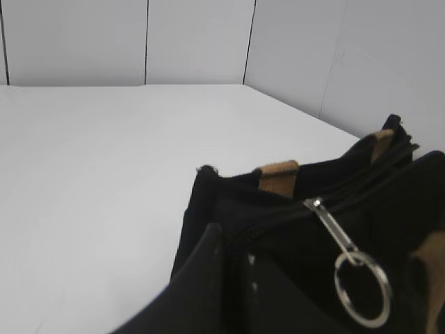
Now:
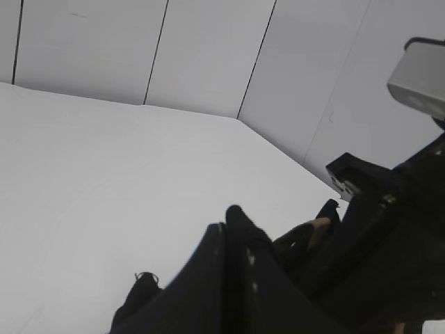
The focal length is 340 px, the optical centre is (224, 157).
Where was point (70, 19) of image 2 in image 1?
out of view
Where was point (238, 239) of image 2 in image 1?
on the gripper
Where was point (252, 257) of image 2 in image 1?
on the gripper
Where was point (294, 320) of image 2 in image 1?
on the gripper
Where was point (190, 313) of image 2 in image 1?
on the gripper
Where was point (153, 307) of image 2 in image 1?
on the gripper
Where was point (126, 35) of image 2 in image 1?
[111, 10]
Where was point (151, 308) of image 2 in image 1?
on the gripper
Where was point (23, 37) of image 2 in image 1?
out of view
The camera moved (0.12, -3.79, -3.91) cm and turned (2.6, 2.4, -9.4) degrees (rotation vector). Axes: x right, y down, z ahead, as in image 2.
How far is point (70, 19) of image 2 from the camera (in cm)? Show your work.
Same point in image 1: out of view, so can't triangulate
Depth: about 69.2 cm
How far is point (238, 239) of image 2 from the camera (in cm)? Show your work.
Same point in image 1: it moves with the camera, so can't triangulate
Depth: about 10.1 cm
